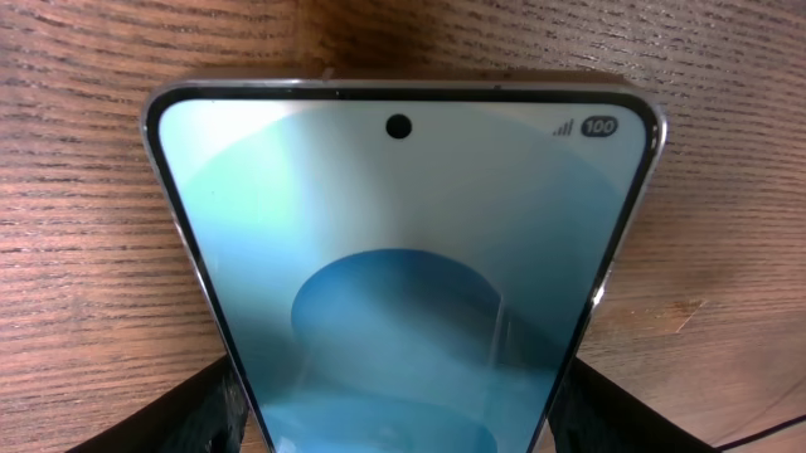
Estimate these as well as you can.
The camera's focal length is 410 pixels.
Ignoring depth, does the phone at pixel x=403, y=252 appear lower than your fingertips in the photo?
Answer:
Nope
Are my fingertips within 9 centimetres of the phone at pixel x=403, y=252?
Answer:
Yep
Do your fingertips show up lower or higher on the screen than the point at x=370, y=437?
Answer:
Higher
